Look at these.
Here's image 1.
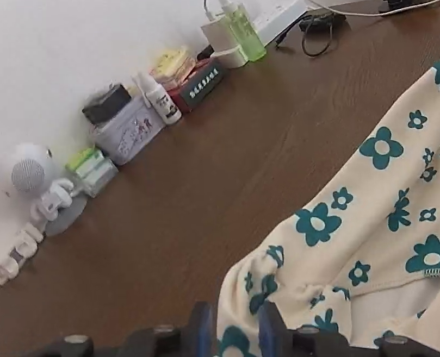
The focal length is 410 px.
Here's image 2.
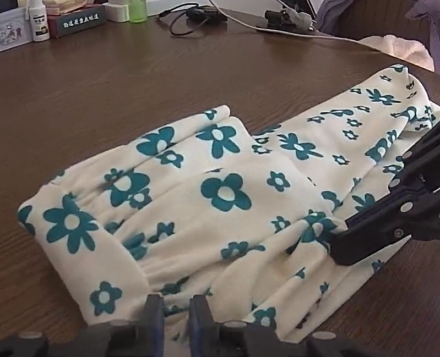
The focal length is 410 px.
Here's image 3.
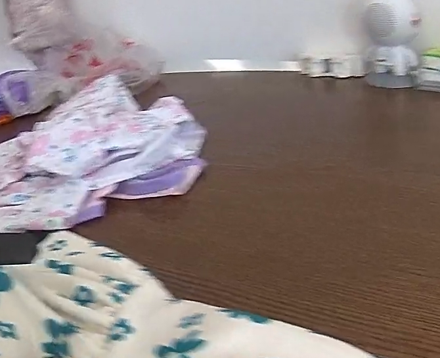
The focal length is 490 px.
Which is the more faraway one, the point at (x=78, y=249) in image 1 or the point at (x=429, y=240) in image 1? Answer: point at (x=78, y=249) in image 1
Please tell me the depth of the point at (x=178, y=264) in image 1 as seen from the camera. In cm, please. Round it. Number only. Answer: 35
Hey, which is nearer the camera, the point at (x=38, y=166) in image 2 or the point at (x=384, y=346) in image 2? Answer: point at (x=384, y=346) in image 2
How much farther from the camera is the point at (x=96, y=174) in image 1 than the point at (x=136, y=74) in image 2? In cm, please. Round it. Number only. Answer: 11
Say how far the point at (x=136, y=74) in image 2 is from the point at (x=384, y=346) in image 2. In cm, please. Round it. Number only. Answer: 39
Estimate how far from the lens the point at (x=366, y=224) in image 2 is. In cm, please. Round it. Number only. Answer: 20
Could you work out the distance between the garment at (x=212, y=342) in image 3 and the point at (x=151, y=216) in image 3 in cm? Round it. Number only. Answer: 19
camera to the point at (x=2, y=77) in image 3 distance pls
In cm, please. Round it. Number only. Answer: 77
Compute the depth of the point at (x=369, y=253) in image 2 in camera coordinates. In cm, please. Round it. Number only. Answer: 20
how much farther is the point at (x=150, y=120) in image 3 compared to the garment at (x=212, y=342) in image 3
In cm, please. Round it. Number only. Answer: 26
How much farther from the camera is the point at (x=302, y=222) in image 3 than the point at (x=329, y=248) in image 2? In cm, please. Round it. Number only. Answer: 14
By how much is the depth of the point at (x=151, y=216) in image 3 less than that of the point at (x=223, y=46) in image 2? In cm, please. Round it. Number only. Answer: 17
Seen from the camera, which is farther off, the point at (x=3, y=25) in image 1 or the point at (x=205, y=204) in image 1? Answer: point at (x=3, y=25) in image 1
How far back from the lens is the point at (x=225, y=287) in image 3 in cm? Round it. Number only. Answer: 29
